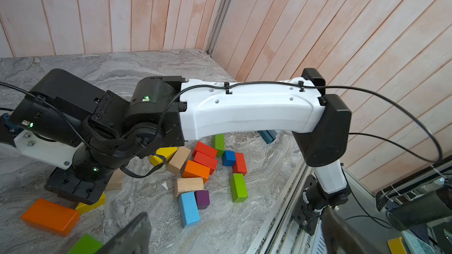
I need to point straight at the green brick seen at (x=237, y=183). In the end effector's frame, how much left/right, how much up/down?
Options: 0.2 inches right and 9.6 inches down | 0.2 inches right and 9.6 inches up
0.2 inches right and 9.6 inches down
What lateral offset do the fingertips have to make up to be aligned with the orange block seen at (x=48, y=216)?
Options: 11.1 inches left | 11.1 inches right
11.1 inches left
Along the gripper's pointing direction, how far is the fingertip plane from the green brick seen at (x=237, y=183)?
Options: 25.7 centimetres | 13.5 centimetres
25.7 centimetres
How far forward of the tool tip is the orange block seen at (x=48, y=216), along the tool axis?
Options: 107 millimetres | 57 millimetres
107 millimetres
